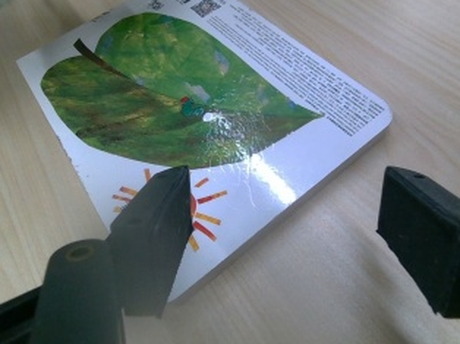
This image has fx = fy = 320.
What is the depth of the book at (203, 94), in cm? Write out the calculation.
Physical span ~ 12.6 cm
Edges: (85, 190), (282, 32)
Span in pixels = sqrt((282 - 85)**2 + (190 - 32)**2) = 253 px
Depth = focal length * physical span / span in pixels = 320 * 12.6 / 253 = 15.9 cm
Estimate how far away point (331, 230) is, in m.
0.127
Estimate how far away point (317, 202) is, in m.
0.134
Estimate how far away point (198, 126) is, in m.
0.148
